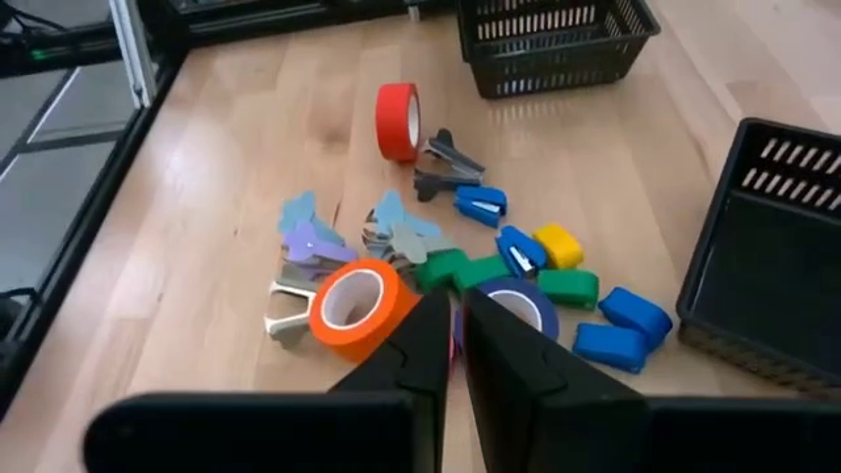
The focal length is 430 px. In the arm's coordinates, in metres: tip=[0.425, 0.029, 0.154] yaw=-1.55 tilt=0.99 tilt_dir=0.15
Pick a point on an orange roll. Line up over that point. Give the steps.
Orange roll: at (350, 305)
Where the gripper would land: (489, 433)
Offset right in the image ≈ -0.080 m
Offset up in the image ≈ 0.074 m
Image right, in the arm's axes = (cos(yaw), sin(yaw)) = (cos(-1.55), sin(-1.55)) = (0.021, -1.000)
Image up, in the arm's axes = (-sin(yaw), cos(yaw)) = (1.000, 0.021)
Move = offset right * image right + offset up * image up = -0.080 * (0.021, -1.000) + 0.074 * (1.000, 0.021) = (0.072, 0.082) m
New position = tip + move = (0.425, 0.029) + (0.072, 0.082) = (0.497, 0.111) m
Length of the move = sqrt(0.072^2 + 0.082^2) = 0.109 m
Lined up to begin with (within 0.02 m)? 0.109 >= 0.02, so no
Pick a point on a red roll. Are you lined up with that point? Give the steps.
Red roll: at (398, 121)
Where the gripper would land: (489, 433)
Offset right in the image ≈ -0.048 m
Offset up in the image ≈ 0.213 m
Image right, in the arm's axes = (cos(yaw), sin(yaw)) = (cos(-1.55), sin(-1.55)) = (0.021, -1.000)
Image up, in the arm's axes = (-sin(yaw), cos(yaw)) = (1.000, 0.021)
Move = offset right * image right + offset up * image up = -0.048 * (0.021, -1.000) + 0.213 * (1.000, 0.021) = (0.212, 0.052) m
New position = tip + move = (0.425, 0.029) + (0.212, 0.052) = (0.637, 0.081) m
Length of the move = sqrt(0.212^2 + 0.052^2) = 0.218 m
Lined up (within 0.02 m)? 0.218 >= 0.02, so no
